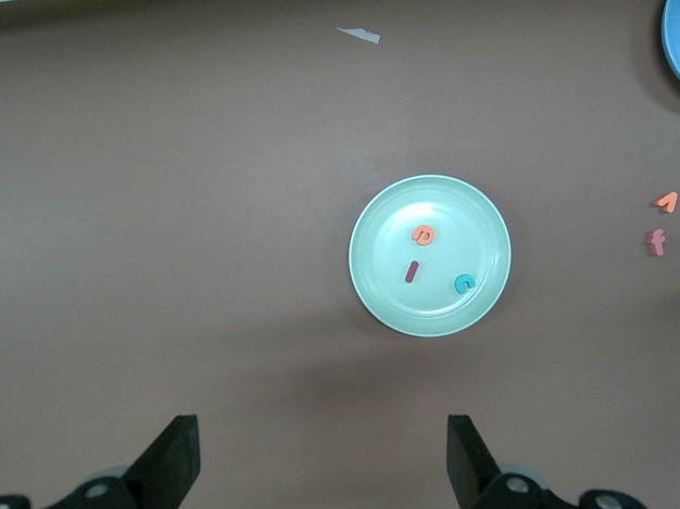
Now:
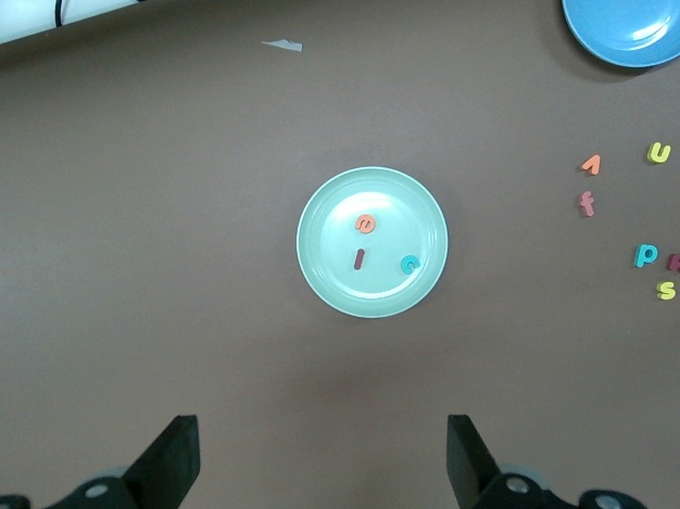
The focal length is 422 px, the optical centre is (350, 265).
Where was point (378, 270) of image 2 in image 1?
[430, 286]
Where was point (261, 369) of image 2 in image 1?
[290, 377]
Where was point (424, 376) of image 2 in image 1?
[463, 403]
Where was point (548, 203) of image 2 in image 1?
[616, 236]
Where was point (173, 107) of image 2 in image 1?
[232, 85]
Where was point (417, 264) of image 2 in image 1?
[472, 284]
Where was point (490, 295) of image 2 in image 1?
[543, 326]
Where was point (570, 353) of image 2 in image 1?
[619, 396]
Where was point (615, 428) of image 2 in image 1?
[657, 481]
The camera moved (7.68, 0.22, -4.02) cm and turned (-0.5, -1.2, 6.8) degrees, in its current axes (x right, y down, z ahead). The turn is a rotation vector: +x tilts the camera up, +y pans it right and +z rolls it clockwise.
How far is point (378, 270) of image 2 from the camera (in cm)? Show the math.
Match in image 1: (430, 286)
Lens distortion: small
Without the rotation = (430, 286) rotated by (0.5, 1.2, -6.8) degrees = (441, 272)
Disparity in x = 441 - 378 = 63 px
Pixels from centre = 441 - 350 = 91 px
Depth = (focal length * move right - pixels from centre * move ahead) / disparity = (422 * 7.68 - 91 * (-4.02)) / 63 = (3240.96 - (-365.82)) / 63 = 3606.78 / 63 = 57.3 cm
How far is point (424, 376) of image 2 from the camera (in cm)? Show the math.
Match in image 1: (463, 403)
Lens distortion: small
Without the rotation = (463, 403) rotated by (0.5, 1.2, -6.8) degrees = (488, 385)
Disparity in x = 488 - 424 = 64 px
Pixels from centre = 488 - 350 = 138 px
Depth = (focal length * move right - pixels from centre * move ahead) / disparity = (422 * 7.68 - 138 * (-4.02)) / 64 = (3240.96 - (-554.76)) / 64 = 3795.72 / 64 = 59.3 cm
